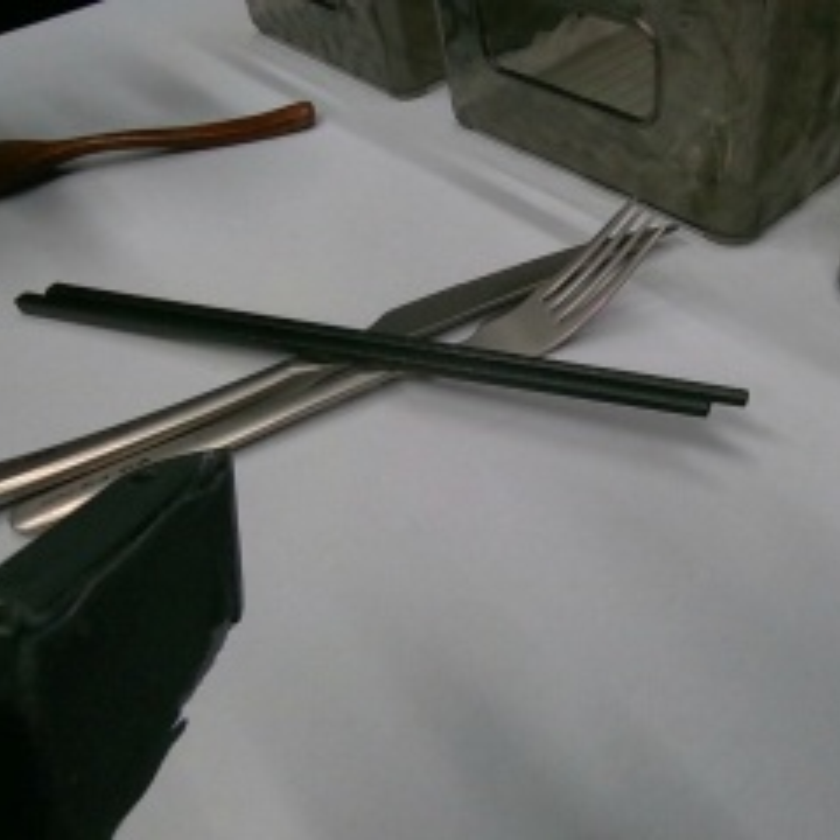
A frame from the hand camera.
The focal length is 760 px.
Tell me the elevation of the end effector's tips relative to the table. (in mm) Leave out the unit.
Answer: 63
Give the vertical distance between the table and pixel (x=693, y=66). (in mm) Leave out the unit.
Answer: 52
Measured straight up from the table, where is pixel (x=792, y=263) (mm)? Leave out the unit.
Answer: 0
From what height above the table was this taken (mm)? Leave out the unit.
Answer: 153
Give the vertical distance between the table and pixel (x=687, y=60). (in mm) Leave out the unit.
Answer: 54
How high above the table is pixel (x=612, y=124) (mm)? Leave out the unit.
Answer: 25
